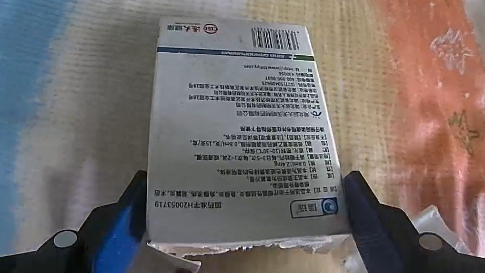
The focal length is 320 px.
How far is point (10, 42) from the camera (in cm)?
14.6
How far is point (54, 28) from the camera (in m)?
0.156
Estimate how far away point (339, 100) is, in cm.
17.7
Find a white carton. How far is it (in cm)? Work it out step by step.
Pixel: (237, 128)
Opposite edges: (149, 139), (334, 139)
Apparent size = 334 − 149 = 185 px
Real size ≈ 6.8 cm
Depth = focal length × real size / apparent size = 320 × 6.8 / 185 = 11.8 cm
